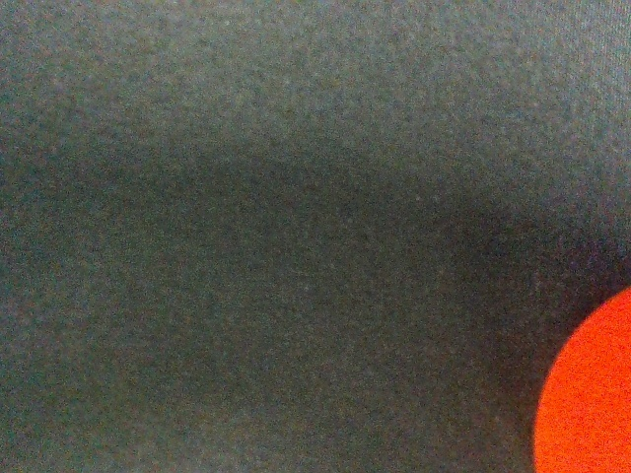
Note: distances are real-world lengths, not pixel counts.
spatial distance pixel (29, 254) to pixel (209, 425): 5 centimeters
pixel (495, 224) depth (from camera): 11 centimeters
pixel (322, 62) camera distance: 11 centimeters
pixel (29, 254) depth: 11 centimeters
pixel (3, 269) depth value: 11 centimeters
